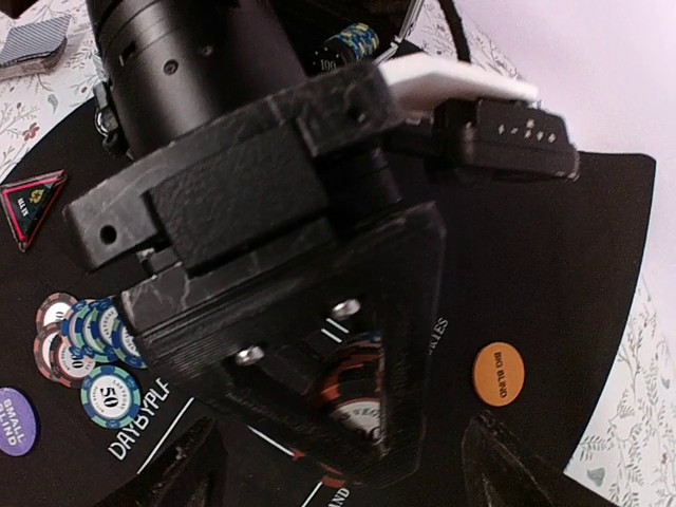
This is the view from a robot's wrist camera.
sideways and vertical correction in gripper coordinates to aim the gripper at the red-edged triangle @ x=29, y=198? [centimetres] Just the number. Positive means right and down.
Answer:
-24.2, -3.7
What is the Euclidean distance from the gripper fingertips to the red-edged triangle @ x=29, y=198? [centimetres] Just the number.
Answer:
28.3
